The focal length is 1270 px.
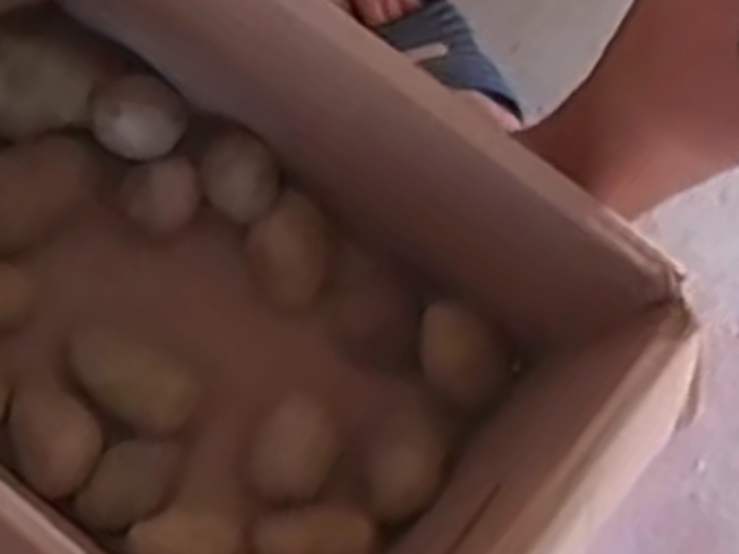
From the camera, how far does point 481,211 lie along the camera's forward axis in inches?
25.55

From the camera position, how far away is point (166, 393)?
0.764 m

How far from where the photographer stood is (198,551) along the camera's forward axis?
0.754 m

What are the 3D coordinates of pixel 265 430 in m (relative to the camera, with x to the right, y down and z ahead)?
(-0.064, 0.092, 0.770)

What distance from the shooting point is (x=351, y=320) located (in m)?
0.785

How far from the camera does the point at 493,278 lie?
2.373 feet

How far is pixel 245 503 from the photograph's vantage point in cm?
76.0

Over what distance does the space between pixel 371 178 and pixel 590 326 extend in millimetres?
138

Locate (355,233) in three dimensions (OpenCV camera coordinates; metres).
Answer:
(-0.011, -0.027, 0.789)

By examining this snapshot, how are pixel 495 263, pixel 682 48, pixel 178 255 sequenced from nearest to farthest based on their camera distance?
pixel 682 48 < pixel 495 263 < pixel 178 255

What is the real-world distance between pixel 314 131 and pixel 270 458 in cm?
19.8

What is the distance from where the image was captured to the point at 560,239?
620 mm

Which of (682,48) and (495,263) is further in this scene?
(495,263)

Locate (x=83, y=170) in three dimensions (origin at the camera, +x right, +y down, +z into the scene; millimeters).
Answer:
(-177, -66, 772)

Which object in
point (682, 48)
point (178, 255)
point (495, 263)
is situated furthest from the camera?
point (178, 255)

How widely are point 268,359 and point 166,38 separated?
0.665 ft

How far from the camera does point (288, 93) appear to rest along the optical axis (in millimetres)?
693

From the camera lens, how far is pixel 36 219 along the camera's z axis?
2.502 ft

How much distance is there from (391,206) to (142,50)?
0.186 m

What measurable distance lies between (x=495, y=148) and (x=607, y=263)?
0.237 feet

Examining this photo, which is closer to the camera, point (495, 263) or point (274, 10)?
point (274, 10)

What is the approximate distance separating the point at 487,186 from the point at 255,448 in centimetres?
23.8
